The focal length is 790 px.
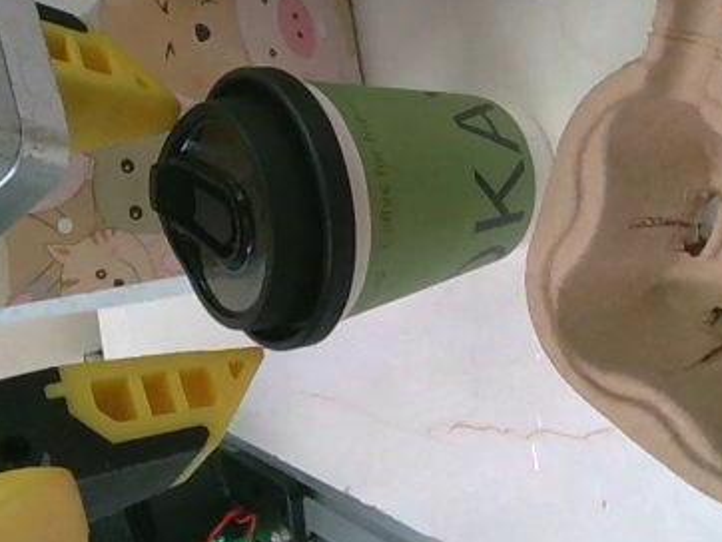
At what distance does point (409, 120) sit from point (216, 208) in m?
0.06

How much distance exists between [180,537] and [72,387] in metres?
0.39

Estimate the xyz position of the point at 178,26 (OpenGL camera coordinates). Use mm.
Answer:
(-71, 96, -313)

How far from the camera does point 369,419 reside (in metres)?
0.42

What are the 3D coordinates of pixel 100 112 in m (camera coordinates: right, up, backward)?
(-0.077, 0.048, -0.244)

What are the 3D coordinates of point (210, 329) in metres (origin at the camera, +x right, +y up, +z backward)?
(-0.104, -0.041, -0.573)

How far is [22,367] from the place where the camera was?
799mm

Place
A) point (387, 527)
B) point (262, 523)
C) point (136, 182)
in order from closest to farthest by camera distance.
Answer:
1. point (136, 182)
2. point (387, 527)
3. point (262, 523)

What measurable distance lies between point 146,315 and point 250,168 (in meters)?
0.48

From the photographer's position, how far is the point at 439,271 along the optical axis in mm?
254

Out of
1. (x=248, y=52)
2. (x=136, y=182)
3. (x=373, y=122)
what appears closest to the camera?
(x=373, y=122)

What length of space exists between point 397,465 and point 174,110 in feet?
0.75

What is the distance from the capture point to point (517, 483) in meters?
0.34

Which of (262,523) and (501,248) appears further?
(262,523)

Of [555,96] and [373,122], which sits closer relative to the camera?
[373,122]

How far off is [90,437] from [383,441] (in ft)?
0.83

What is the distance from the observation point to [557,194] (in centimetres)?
21.6

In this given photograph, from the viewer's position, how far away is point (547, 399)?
0.31 m

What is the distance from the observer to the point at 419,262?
241 millimetres

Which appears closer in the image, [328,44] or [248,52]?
[248,52]

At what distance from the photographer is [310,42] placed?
352mm

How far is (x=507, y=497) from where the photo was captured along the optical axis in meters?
0.34

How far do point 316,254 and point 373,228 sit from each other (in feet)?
0.06
